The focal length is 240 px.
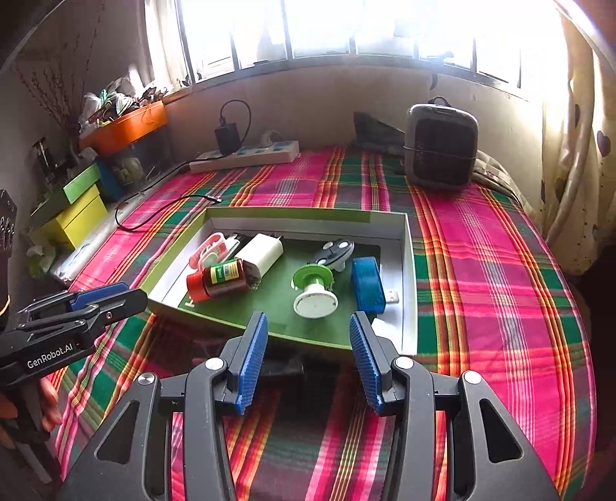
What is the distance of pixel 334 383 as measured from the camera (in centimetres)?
15.3

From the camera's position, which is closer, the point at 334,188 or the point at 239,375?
the point at 239,375

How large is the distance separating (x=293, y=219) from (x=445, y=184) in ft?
0.81

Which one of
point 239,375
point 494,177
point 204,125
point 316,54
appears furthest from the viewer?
point 204,125

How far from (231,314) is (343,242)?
0.12 metres

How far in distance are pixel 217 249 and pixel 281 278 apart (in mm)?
74

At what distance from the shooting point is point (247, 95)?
0.46m

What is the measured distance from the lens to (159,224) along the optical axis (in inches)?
13.53

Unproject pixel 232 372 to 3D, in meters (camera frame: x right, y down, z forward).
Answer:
(-0.026, 0.040, 0.073)

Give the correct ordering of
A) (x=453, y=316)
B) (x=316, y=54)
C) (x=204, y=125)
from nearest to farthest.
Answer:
(x=453, y=316)
(x=316, y=54)
(x=204, y=125)

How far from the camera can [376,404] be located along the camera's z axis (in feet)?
0.21

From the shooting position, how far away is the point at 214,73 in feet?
1.56

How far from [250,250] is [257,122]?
0.42 meters

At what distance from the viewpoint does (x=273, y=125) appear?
1.640 ft

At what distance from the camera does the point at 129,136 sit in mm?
400

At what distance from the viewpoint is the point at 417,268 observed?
22.0 cm

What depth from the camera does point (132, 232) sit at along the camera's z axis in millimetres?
342

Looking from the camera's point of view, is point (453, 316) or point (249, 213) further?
point (249, 213)

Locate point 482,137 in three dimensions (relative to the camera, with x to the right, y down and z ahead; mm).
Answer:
(405, -279, 377)

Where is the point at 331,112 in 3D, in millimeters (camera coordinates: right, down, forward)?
(55, -325, 454)

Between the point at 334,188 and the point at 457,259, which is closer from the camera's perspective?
the point at 457,259

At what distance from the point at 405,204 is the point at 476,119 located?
0.35 meters
